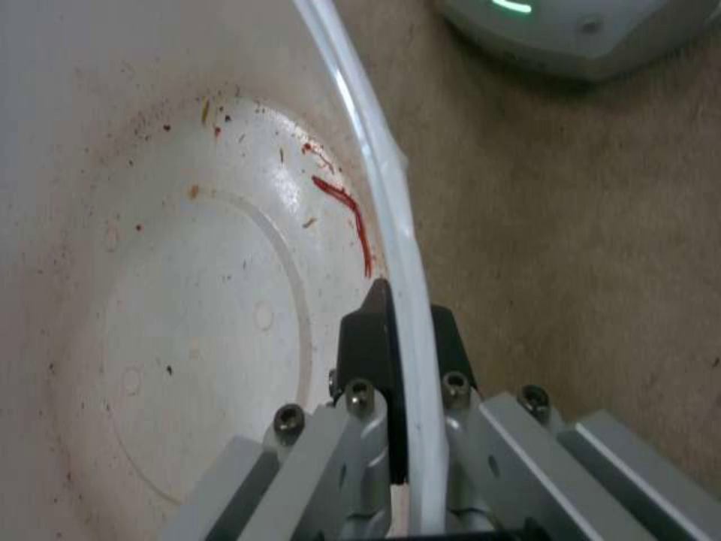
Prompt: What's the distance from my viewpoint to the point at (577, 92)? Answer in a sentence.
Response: Along the camera's viewing axis, the point at (577, 92) is 25.6 in out.

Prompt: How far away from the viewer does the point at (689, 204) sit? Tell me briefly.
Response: The camera depth at the point at (689, 204) is 23.1 in.

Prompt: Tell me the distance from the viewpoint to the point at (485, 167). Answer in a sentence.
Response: Relative to the camera, the point at (485, 167) sits at a depth of 28.0 in.

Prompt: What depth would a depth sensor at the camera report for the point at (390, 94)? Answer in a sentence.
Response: In camera coordinates, the point at (390, 94) has a depth of 30.7 in.

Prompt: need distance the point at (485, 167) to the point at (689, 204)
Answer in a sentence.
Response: In the real scene, the point at (485, 167) and the point at (689, 204) are separated by 12.6 in, point to point.

